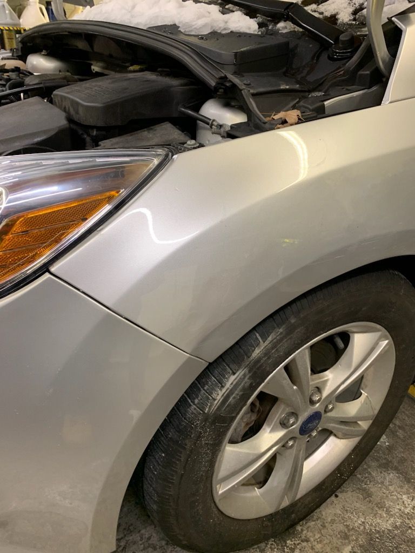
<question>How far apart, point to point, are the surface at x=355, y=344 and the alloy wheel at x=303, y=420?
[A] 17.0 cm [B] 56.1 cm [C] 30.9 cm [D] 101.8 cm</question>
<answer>[A] 17.0 cm</answer>
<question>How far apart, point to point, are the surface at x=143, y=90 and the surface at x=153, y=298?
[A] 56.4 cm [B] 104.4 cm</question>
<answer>[A] 56.4 cm</answer>
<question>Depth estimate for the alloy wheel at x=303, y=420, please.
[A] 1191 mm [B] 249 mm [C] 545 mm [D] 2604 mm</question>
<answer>[A] 1191 mm</answer>
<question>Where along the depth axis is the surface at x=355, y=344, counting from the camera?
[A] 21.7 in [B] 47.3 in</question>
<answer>[B] 47.3 in</answer>
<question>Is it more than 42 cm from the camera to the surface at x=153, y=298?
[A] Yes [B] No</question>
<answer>[A] Yes</answer>
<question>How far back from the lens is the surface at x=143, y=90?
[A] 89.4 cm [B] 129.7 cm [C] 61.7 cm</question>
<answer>[B] 129.7 cm</answer>
